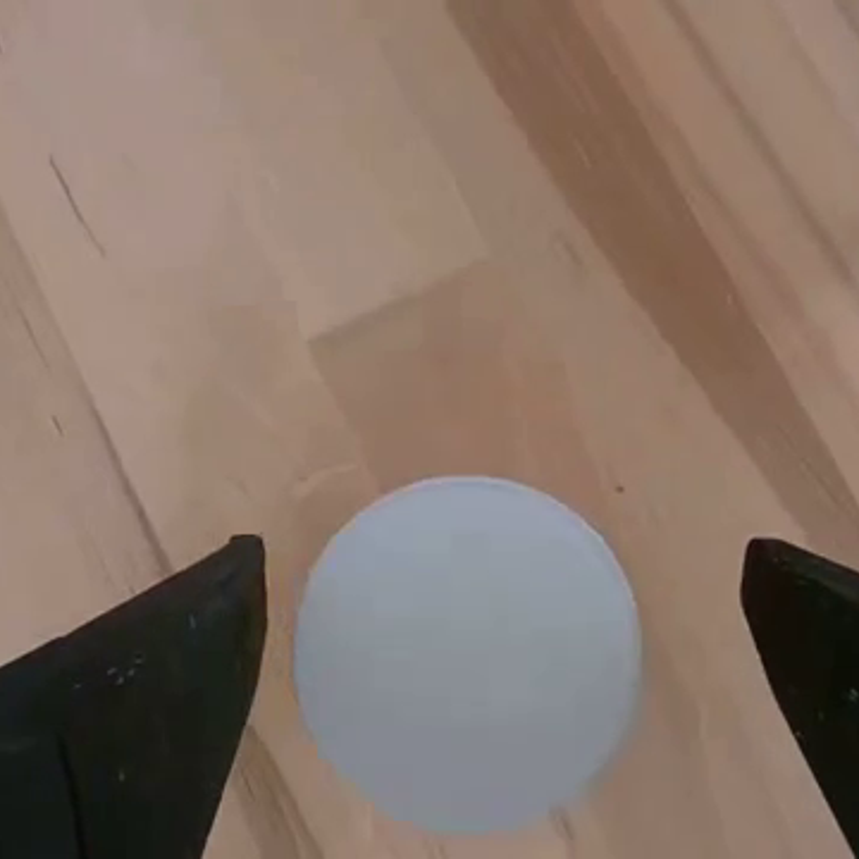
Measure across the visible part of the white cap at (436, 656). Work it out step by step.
Actual size ≈ 4.7 cm
Endpoints: (294, 656), (640, 656)
Apparent size = 640 - 294 = 346 px
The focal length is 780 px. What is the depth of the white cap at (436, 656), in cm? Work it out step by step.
Depth = focal length * actual size / apparent size = 780 * 4.7 / 346 = 10.6 cm
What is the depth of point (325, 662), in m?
0.10
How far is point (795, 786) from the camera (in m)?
0.17
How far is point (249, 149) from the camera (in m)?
0.17
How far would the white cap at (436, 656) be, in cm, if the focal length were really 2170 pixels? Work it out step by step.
Depth = focal length * actual size / apparent size = 2170 * 4.7 / 346 = 29.5 cm
